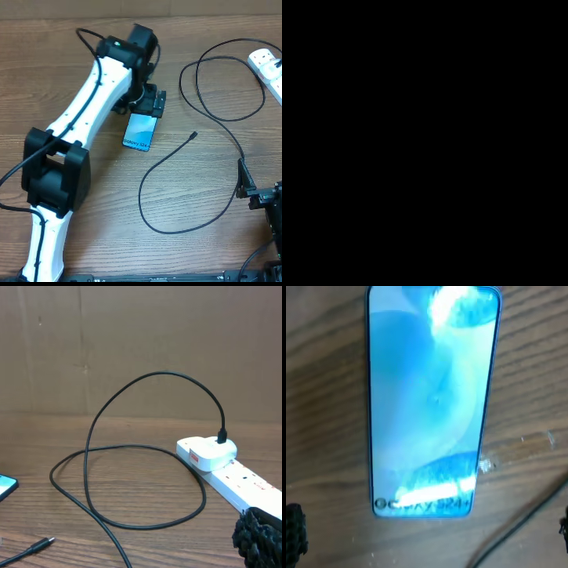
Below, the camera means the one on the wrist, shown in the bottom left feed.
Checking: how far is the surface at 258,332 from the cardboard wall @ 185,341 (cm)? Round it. Approx. 15 cm
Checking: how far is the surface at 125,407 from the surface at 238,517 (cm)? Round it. Approx. 37 cm
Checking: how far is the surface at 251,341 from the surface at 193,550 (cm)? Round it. Approx. 45 cm
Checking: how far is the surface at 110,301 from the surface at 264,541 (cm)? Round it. Approx. 55 cm
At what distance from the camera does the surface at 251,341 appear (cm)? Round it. Approx. 55 cm
